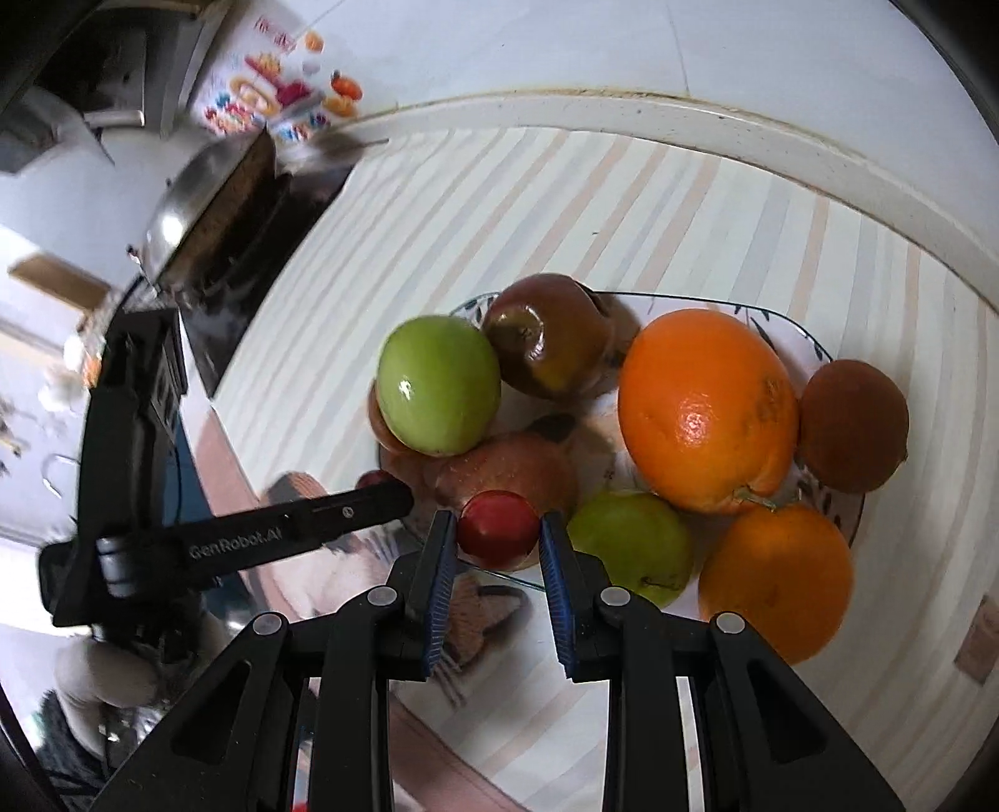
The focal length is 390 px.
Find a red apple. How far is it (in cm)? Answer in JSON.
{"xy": [497, 525], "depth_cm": 11.7}
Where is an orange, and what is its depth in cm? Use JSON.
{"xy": [705, 396], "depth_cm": 11.4}
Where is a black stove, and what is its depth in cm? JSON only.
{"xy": [223, 300], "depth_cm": 53.2}
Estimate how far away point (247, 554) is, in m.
0.100
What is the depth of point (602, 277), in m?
0.234
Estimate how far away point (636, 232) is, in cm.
23.2
